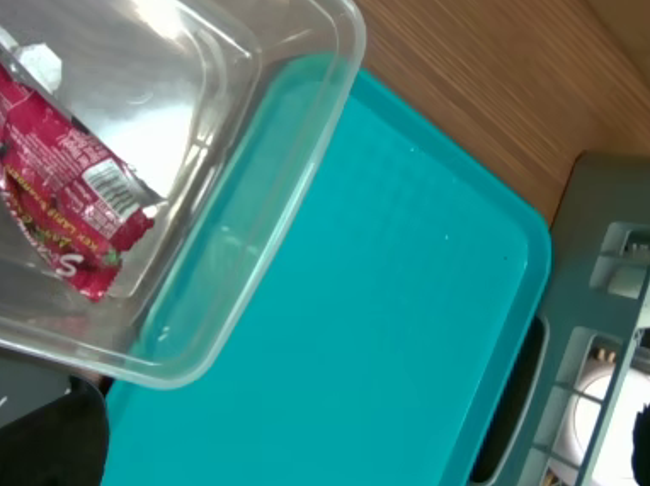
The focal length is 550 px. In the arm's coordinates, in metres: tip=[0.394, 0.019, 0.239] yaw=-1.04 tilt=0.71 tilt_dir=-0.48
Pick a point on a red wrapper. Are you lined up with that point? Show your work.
Red wrapper: pixel (70, 187)
Where the gripper would land if lowered straight down: (110, 254)
Gap right in the image ~ -0.016 m
Gap up in the image ~ 0.032 m
Image right, in the arm's axes = (cos(yaw), sin(yaw)) = (cos(-1.04), sin(-1.04)) = (0.506, -0.862)
Image up, in the arm's axes = (-sin(yaw), cos(yaw)) = (0.862, 0.506)
Move = gap right * image right + gap up * image up = -0.016 * (0.506, -0.862) + 0.032 * (0.862, 0.506) = (0.019, 0.030) m
Goal = tip + move = (0.394, 0.019) + (0.019, 0.030) = (0.413, 0.049) m
Length of the move = sqrt(0.019**2 + 0.030**2) = 0.036 m
Lined up (within 0.02 m)? 0.036 >= 0.02, so no
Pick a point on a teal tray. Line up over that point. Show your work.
Teal tray: pixel (320, 435)
Where the gripper would land if lowered straight down: (110, 254)
Gap right in the image ~ 0.135 m
Gap up in the image ~ -0.143 m
Image right, in the arm's axes = (cos(yaw), sin(yaw)) = (cos(-1.04), sin(-1.04)) = (0.506, -0.862)
Image up, in the arm's axes = (-sin(yaw), cos(yaw)) = (0.862, 0.506)
Move = gap right * image right + gap up * image up = 0.135 * (0.506, -0.862) + (-0.143) * (0.862, 0.506) = (-0.055, -0.189) m
Goal = tip + move = (0.394, 0.019) + (-0.055, -0.189) = (0.339, -0.170) m
Length of the move = sqrt((-0.055)**2 + (-0.189)**2) = 0.197 m
Lined up before moving (within 0.02 m)? 0.197 >= 0.02, so no
